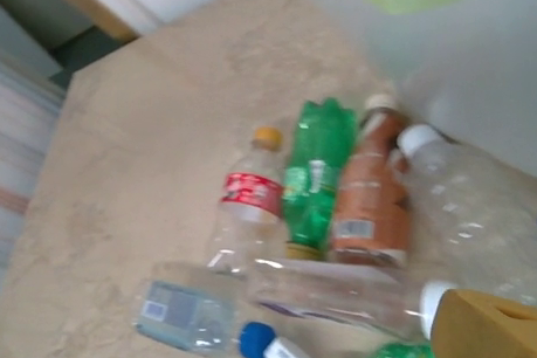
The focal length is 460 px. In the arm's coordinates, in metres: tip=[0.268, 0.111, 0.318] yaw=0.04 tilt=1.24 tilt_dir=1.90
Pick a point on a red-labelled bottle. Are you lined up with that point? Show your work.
Red-labelled bottle: pixel (249, 199)
Going straight down, the gripper lands: below the image
Error right in the image ~ -0.149 m
Error up in the image ~ 0.196 m
Image right, in the arm's axes = (cos(yaw), sin(yaw)) = (cos(0.04), sin(0.04)) = (0.999, 0.040)
Image up, in the arm's axes = (-sin(yaw), cos(yaw)) = (-0.040, 0.999)
Move = error right * image right + error up * image up = -0.149 * (0.999, 0.040) + 0.196 * (-0.040, 0.999) = (-0.157, 0.190) m
Goal = tip + move = (0.268, 0.111) + (-0.157, 0.190) = (0.111, 0.301) m
Length of the move = sqrt((-0.157)**2 + 0.190**2) = 0.246 m
Lined up (within 0.02 m)? 0.246 >= 0.02, so no
